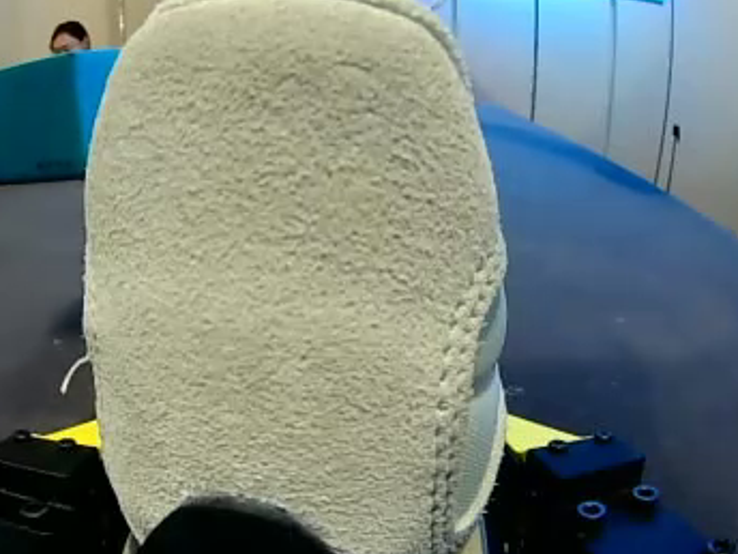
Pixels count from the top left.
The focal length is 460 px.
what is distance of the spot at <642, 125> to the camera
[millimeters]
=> ~1998 mm
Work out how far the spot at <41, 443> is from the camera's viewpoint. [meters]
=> ~0.068 m
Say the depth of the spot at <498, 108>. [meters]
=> ~0.942 m
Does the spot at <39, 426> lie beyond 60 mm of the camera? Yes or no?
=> yes
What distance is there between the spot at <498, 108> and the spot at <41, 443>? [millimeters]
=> ~1029 mm
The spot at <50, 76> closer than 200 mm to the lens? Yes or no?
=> no
